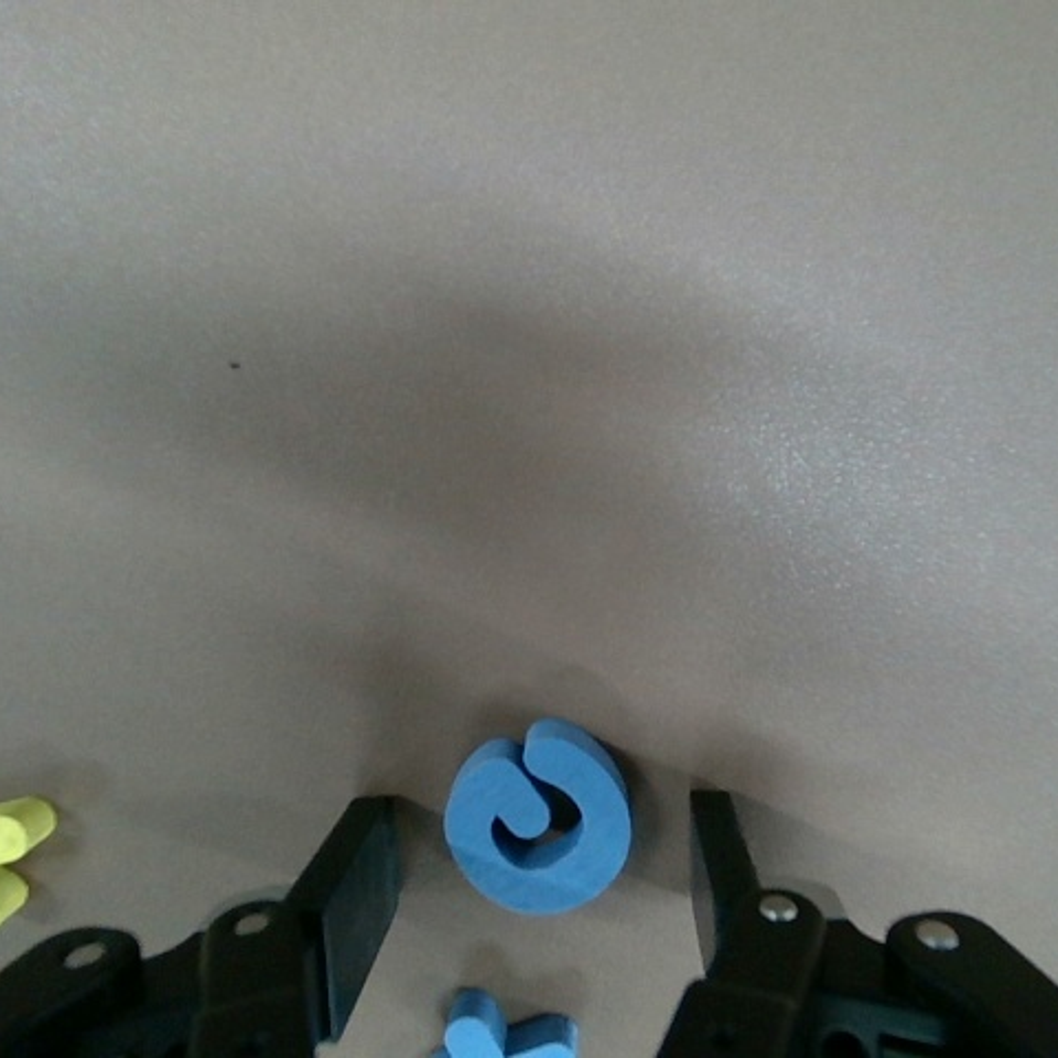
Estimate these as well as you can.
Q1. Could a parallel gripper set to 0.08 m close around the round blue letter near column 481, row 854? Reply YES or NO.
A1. YES

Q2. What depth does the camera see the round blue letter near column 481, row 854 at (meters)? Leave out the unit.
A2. 0.144

